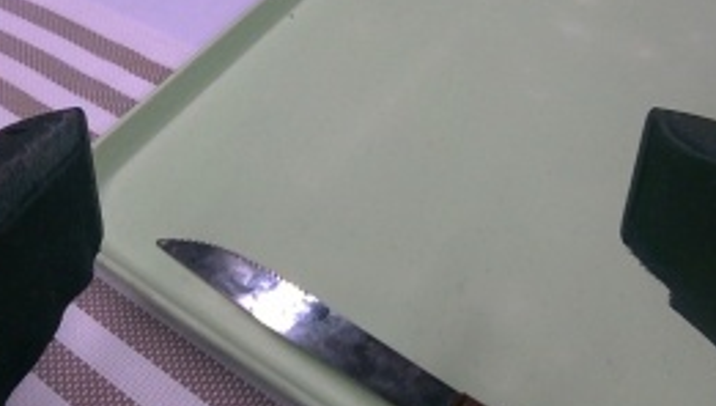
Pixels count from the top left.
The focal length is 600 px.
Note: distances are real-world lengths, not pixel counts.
Straight-line distance, point <130, 240> to point <146, 78>: nine centimetres.
Depth-wise, of point <176, 368> and point <146, 78>, the nearer is point <176, 368>.
Measured from the camera, point <253, 119> is twenty-four centimetres away.
The distance separating point <347, 311> and point <23, 168> is roughly thirteen centimetres.
